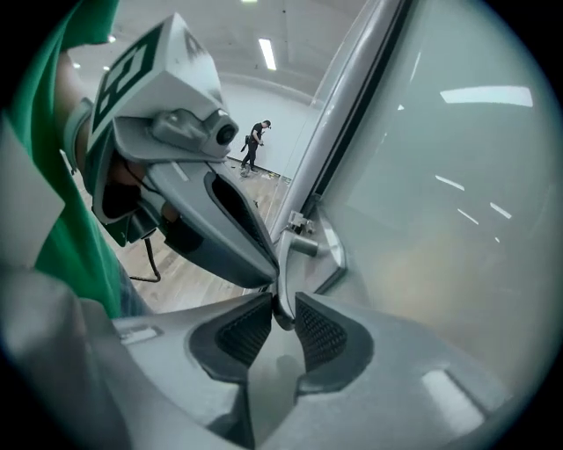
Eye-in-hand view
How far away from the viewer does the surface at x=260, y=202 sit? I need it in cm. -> 248.8 cm
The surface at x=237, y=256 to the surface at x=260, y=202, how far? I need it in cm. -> 247.7 cm
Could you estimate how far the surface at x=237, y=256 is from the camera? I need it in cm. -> 8.5 cm
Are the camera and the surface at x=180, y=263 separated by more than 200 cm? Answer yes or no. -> no
